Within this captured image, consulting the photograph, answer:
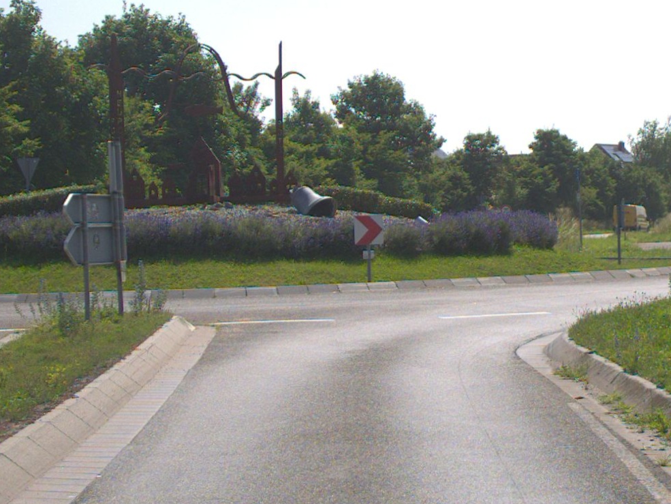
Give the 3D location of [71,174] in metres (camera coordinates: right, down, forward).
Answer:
(-8.91, -2.60, 79.18)

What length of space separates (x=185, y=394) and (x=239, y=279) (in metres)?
22.8

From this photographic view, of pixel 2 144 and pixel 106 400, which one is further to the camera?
pixel 2 144

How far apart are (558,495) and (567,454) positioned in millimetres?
1865

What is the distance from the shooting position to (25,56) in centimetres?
7972

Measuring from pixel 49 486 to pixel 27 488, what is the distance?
18cm

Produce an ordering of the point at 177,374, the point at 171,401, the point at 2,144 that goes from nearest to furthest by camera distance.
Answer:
the point at 171,401
the point at 177,374
the point at 2,144

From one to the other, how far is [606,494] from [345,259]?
31387mm

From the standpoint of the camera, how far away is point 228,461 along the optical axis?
43.5 ft

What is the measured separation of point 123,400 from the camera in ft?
56.2

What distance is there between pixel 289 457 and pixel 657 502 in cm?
286

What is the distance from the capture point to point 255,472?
12340 millimetres

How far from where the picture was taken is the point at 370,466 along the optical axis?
12.5 meters

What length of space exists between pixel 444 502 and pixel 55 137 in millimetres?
69083

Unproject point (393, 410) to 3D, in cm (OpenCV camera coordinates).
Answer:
(42, 114, 1695)

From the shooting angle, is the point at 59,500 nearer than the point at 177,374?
Yes

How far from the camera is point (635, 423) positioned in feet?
50.0

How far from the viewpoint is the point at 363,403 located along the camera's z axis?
57.8 ft

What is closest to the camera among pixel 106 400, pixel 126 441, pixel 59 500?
pixel 59 500

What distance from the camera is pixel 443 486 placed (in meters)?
11.6

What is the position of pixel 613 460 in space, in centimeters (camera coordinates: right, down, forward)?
(150, 112, 1253)

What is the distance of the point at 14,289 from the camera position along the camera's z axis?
42.2m

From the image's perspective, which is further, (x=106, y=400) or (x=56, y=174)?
(x=56, y=174)
